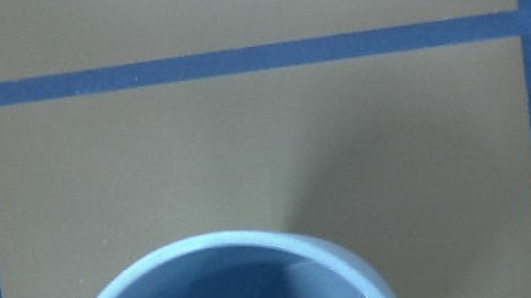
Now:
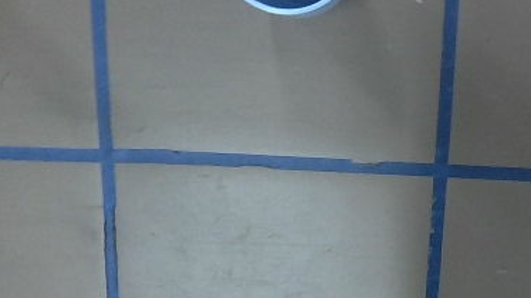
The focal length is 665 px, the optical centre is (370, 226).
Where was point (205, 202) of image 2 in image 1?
out of view
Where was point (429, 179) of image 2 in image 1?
out of view
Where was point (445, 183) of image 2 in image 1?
out of view
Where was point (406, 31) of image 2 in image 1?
out of view
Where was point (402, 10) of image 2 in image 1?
out of view
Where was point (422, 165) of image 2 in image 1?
out of view
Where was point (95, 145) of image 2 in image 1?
out of view
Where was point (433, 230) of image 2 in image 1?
out of view
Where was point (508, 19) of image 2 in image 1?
out of view
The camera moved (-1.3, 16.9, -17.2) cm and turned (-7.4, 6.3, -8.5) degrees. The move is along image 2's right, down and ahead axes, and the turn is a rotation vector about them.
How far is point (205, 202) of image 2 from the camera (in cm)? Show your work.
Same point in image 1: out of view, so can't triangulate
Estimated depth ≈ 48.2 cm
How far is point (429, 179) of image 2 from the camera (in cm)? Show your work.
Same point in image 1: out of view, so can't triangulate
Estimated depth ≈ 47.7 cm
